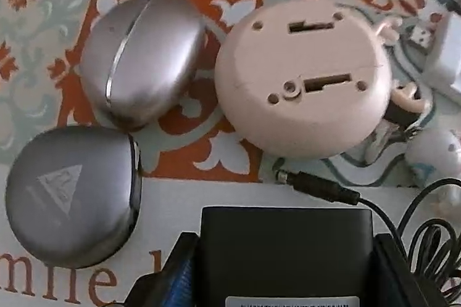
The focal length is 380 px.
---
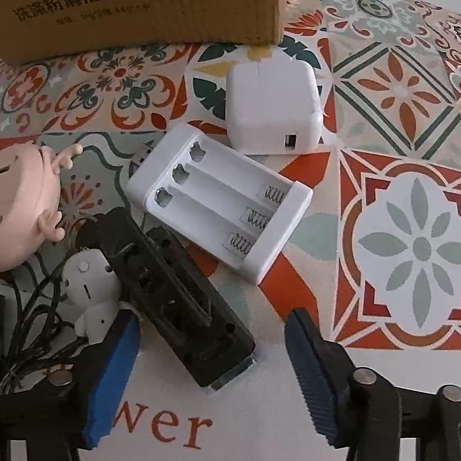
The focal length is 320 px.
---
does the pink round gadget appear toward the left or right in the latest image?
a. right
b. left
b. left
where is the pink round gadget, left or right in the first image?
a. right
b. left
a. right
